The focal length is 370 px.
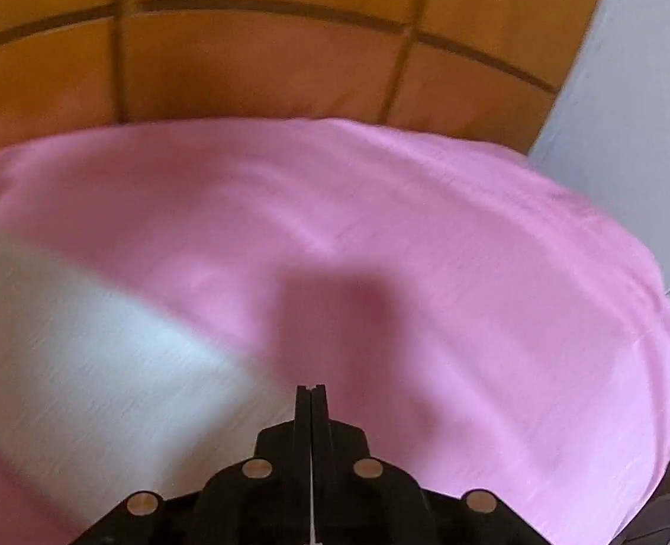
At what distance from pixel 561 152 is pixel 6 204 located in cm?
92.5

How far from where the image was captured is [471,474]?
17.1cm

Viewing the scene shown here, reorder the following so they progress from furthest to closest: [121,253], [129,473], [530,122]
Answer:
[530,122] > [121,253] > [129,473]

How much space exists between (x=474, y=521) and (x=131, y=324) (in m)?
0.217

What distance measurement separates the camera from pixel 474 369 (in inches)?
8.68

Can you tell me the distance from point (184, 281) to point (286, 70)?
0.345 metres

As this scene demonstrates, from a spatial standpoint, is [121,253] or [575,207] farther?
[575,207]

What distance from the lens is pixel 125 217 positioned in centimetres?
28.1

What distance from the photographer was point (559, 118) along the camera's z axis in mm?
623

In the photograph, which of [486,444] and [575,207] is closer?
[486,444]

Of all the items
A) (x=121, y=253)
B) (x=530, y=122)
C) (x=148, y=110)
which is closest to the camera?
(x=121, y=253)

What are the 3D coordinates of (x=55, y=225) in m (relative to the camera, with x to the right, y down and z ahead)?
(-0.251, -0.050, 0.258)

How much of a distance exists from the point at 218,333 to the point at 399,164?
0.319 metres

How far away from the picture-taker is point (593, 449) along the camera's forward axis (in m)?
0.192

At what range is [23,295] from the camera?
0.195 metres

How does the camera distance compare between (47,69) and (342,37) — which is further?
(342,37)

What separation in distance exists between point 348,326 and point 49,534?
0.221 m

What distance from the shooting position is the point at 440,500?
6.9cm

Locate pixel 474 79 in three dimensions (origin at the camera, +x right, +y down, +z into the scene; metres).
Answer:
(0.244, -0.336, 0.533)

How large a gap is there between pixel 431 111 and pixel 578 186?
35.2 cm

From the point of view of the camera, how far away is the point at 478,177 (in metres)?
0.456

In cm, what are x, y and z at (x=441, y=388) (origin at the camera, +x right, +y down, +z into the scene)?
(6.6, 6.9, 20.8)

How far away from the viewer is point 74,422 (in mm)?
151
